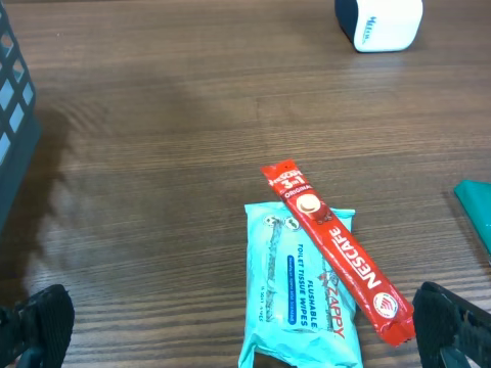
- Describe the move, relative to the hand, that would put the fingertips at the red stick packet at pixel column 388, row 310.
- Right: 3.4 in; down: 3.2 in; forward: 2.9 in.
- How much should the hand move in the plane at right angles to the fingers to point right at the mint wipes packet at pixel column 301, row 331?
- Right: 1.3 in; down: 3.4 in.
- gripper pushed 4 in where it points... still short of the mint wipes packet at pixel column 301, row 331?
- Nope.
